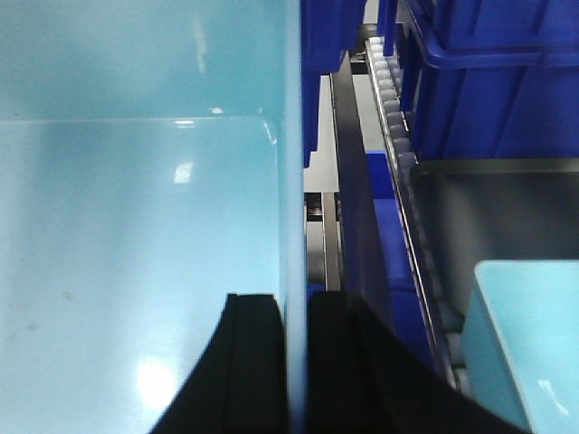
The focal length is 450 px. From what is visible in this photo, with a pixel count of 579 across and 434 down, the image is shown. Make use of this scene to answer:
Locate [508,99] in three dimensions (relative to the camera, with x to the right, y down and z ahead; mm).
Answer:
(251, -117, 518)

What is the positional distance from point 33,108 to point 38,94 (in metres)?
0.012

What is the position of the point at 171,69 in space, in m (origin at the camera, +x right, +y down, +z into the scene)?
(-0.061, -0.068, 0.232)

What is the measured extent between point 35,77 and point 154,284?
0.130 meters

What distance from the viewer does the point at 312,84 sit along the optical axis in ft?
1.795

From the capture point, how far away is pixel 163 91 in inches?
9.42

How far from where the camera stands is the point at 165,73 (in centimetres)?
23.3

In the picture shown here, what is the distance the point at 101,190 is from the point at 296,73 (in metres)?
0.119

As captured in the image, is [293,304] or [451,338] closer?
[293,304]

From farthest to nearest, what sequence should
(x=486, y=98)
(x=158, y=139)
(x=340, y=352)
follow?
(x=486, y=98), (x=158, y=139), (x=340, y=352)

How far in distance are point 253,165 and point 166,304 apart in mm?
84

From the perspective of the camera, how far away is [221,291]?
19.3cm

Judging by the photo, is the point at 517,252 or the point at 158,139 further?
the point at 517,252

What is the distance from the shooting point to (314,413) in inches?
2.78

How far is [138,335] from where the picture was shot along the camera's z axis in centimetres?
19.2

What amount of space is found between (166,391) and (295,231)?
0.118 metres

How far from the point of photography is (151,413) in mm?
200

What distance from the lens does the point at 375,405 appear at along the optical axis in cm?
7.6

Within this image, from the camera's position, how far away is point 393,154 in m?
0.628

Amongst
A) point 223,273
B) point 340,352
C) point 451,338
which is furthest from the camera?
point 451,338

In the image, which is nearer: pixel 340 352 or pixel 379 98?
pixel 340 352

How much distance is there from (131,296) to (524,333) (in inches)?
13.11

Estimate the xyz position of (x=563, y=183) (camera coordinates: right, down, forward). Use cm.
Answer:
(33.0, -2.2, 54.5)
